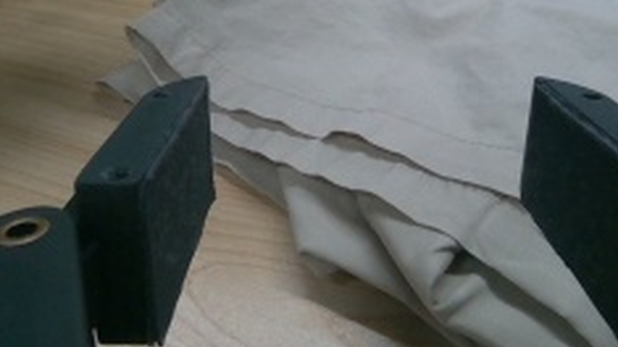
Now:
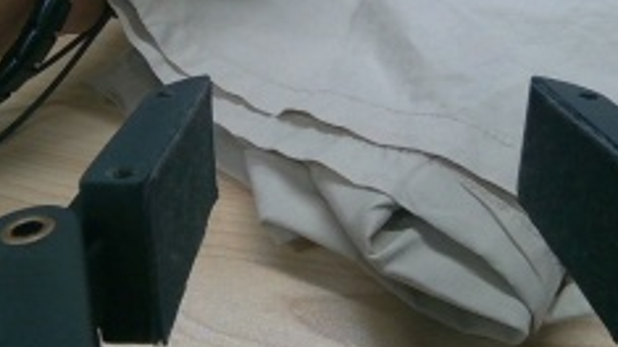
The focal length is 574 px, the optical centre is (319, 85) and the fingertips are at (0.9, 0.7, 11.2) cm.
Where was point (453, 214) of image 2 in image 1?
[530, 267]
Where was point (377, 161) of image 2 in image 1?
[439, 197]
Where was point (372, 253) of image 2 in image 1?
[435, 303]
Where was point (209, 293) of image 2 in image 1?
[243, 304]
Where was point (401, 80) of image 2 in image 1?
[461, 103]
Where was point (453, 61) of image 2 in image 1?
[517, 82]
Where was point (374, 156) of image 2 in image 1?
[436, 190]
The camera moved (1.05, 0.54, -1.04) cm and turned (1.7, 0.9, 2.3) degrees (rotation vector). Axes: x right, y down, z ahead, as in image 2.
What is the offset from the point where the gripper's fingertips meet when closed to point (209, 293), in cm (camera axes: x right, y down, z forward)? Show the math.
In image 1: (243, 304)
Lens distortion: small
With the camera's turn undone = (243, 304) rotated by (-1.7, -0.9, -2.3) degrees = (242, 327)
Shift in y = 327 − 293 = 34 px
Pixels from centre = 327 − 85 = 242 px
Depth = (focal length × move down − pixels from centre × move ahead) / shift = (574 × 0.54 − 242 × (-1.04)) / 34 = (309.96 − (-251.68)) / 34 = 561.64 / 34 = 16.5 cm
Right of the camera = (x − centre x) × depth / focal length = (209 − 319) × 16.5 / 574 = -3.2 cm
Down from the camera = (y − centre y) × depth / focal length = (293 − 85) × 16.5 / 574 = 6.0 cm
From the fingertips = (right, down, depth) − fingertips = (-3.2, 6.0, 16.5) − (0.9, 0.7, 11.2) = (-4.1, 5.3, 5.3) cm
Between the fingers? no
